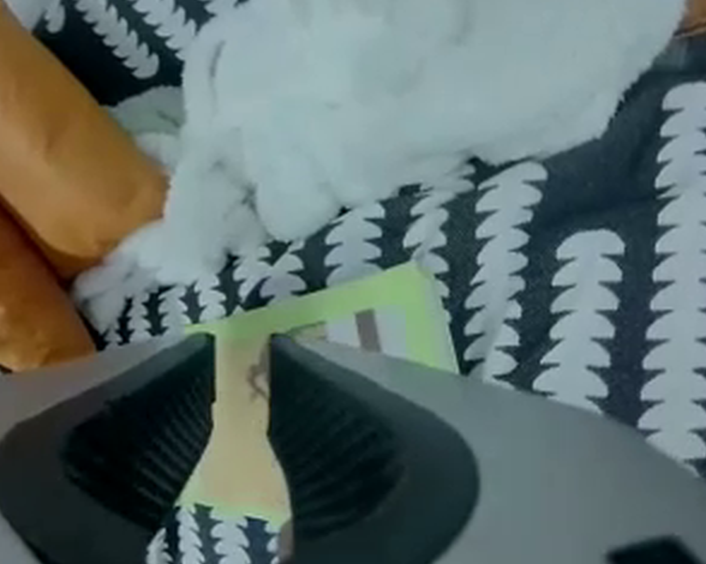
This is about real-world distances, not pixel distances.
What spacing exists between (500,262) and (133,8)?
39.1cm

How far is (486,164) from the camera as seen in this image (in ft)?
0.84

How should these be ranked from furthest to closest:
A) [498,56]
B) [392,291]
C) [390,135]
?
1. [392,291]
2. [390,135]
3. [498,56]

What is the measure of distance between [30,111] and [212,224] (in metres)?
0.20

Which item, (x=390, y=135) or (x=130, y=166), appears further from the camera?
(x=130, y=166)

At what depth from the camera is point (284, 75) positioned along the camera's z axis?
0.26 m

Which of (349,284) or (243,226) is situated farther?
(243,226)

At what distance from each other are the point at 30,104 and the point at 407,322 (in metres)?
0.36

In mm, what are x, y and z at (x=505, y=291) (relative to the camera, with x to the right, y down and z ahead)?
(95, 9, 237)

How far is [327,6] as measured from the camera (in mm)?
221

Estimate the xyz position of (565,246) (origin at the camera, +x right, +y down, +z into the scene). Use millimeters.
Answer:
(130, -15, 224)

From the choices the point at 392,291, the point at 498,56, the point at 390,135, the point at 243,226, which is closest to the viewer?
the point at 498,56

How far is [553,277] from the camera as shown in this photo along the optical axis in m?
0.23

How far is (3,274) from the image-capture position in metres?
0.28

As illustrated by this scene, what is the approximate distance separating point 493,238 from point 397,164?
78mm

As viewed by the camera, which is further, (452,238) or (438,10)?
(452,238)

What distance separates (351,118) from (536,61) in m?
0.13

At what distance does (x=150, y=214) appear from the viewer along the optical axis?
29.4 cm

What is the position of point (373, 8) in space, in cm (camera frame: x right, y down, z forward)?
(2.6, -18.7, 21.3)

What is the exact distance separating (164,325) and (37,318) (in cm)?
14.1

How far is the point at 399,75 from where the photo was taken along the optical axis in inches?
8.14

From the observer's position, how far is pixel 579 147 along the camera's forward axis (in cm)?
21.4

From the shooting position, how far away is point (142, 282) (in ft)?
1.30
